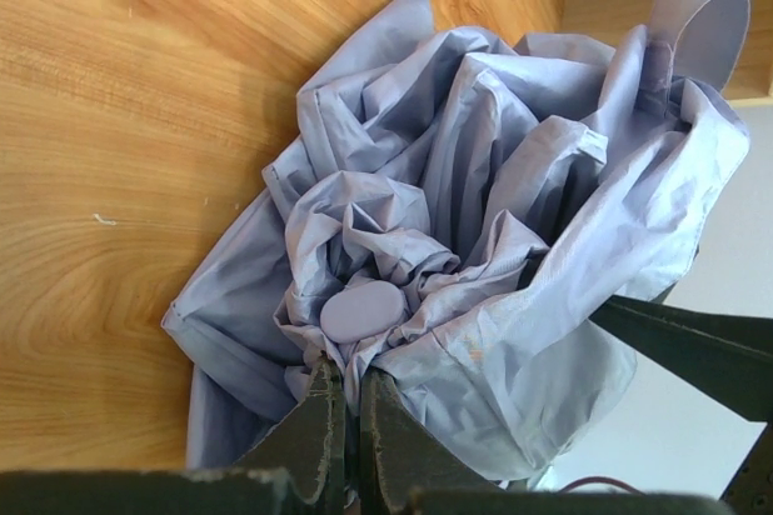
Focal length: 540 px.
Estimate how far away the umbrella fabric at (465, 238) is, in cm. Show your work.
Real size ≈ 16.0 cm
Opposite edges: (222, 236), (696, 240)
Size in pixels = √((696 − 222)² + (240 − 236)²) = 474 px
Depth = focal length × real size / size in pixels = 540 × 16.0 / 474 = 18.2 cm
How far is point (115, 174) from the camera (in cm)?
14.6
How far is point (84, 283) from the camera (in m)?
0.141
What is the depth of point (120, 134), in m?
0.147
